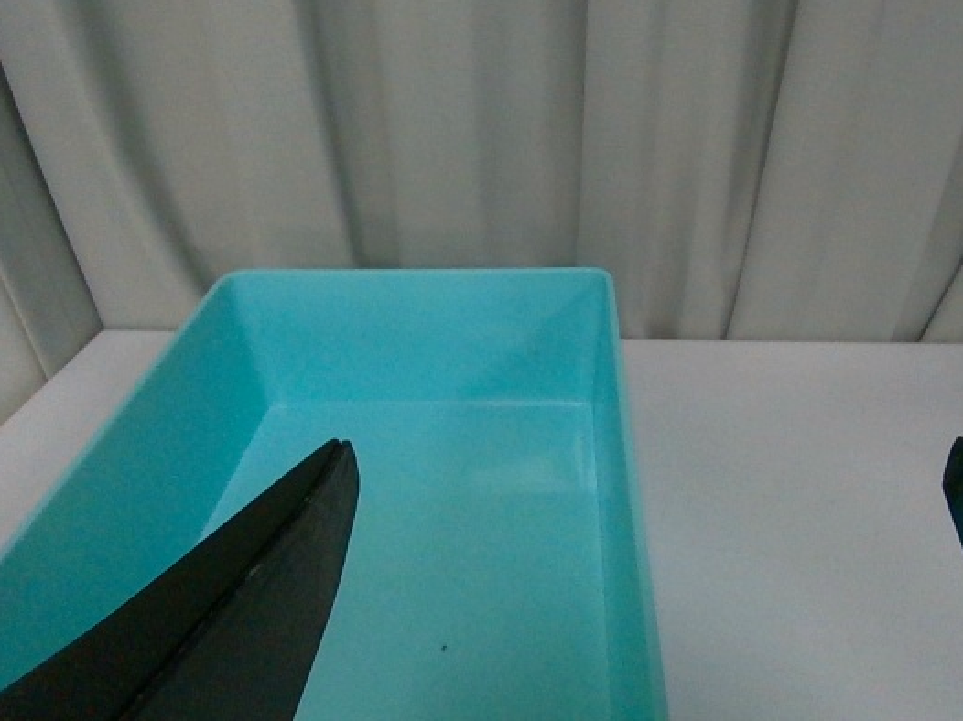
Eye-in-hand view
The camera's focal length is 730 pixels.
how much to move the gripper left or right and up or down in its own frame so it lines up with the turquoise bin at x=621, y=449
It's 1.3 cm to the right and 16.0 cm down.

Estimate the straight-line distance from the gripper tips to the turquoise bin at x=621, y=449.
Distance is 23.9 cm.

